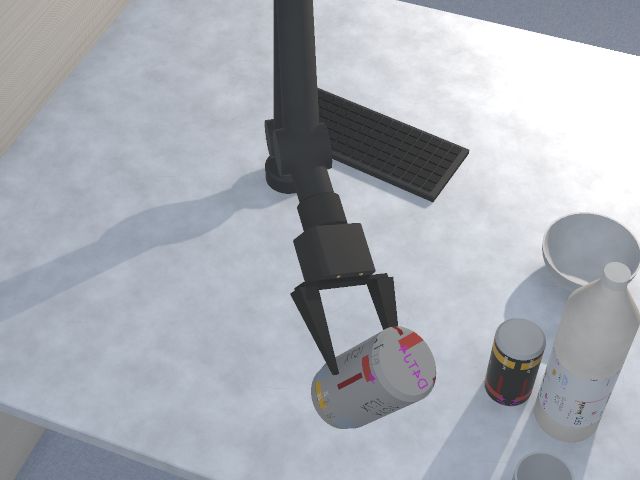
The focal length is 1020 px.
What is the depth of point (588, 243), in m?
1.566
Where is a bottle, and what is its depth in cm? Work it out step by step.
Pixel: (587, 356)
Edges: (555, 338), (622, 364)
Apparent span = √((622 − 555)² + (364 − 338)²) = 72 px
Real span ≈ 8.4 cm
Depth = focal length × real span / apparent span = 1020 × 8.4 / 72 = 119.0 cm
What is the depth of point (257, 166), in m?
1.695
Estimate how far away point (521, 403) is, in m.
1.394
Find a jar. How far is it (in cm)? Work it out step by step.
Pixel: (375, 379)
Edges: (356, 346), (389, 413)
Apparent span = √((389 − 356)² + (413 − 346)²) = 75 px
Real span ≈ 8.4 cm
Depth = focal length × real span / apparent span = 1020 × 8.4 / 75 = 114.2 cm
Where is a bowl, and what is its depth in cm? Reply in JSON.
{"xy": [587, 248], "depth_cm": 156.6}
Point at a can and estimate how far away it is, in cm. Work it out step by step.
Pixel: (514, 361)
Edges: (490, 356), (538, 368)
Apparent span = √((538 − 490)² + (368 − 356)²) = 49 px
Real span ≈ 6.3 cm
Depth = focal length × real span / apparent span = 1020 × 6.3 / 49 = 131.1 cm
